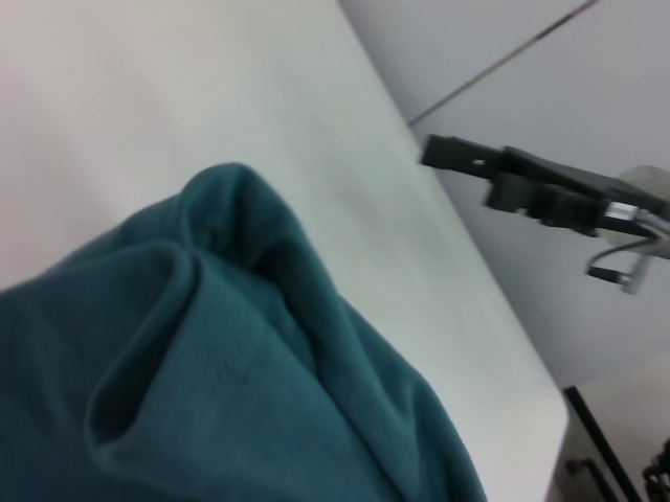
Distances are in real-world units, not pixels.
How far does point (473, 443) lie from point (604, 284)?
1.003 ft

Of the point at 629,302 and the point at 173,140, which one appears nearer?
the point at 173,140

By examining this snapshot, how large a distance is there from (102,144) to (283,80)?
0.799 feet

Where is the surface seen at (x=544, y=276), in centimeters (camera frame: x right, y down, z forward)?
(25.9, 2.5, 76.7)

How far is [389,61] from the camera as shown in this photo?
2.587ft

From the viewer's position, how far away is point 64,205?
0.33 metres

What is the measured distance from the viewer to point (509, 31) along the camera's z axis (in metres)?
0.71

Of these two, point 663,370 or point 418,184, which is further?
point 663,370

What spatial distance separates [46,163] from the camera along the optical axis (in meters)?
0.34

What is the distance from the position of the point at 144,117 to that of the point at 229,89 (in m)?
0.11

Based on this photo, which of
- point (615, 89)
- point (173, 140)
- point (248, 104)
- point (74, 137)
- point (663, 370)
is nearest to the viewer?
point (74, 137)

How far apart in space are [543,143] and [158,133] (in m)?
0.47

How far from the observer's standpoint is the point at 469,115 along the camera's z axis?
0.76m

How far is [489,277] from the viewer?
2.440ft

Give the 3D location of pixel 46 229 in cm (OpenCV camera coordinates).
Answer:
(-14.0, -1.3, 31.9)

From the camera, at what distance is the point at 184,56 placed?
47.7cm

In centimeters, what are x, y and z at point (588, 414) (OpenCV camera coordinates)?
(107.1, 65.7, 264.9)

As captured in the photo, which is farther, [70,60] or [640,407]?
[640,407]

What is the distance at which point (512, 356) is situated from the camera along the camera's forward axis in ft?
2.26

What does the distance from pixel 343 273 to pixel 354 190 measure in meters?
0.11

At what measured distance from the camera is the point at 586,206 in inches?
16.30

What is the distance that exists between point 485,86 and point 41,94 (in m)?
0.53

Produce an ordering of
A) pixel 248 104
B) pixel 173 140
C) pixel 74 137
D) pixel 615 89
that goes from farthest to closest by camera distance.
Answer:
pixel 615 89, pixel 248 104, pixel 173 140, pixel 74 137
